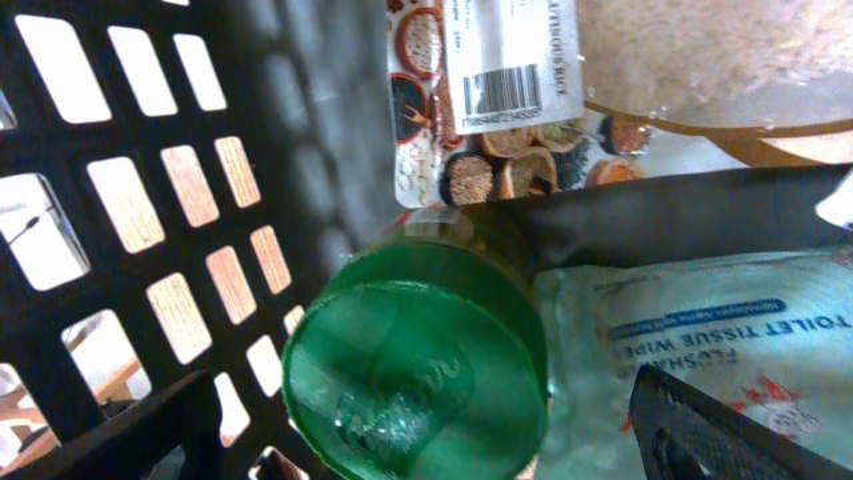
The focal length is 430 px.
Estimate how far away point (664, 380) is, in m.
0.087
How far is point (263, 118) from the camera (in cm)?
17.1
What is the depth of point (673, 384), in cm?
8.5
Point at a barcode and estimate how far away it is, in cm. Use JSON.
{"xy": [504, 88], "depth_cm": 12.1}
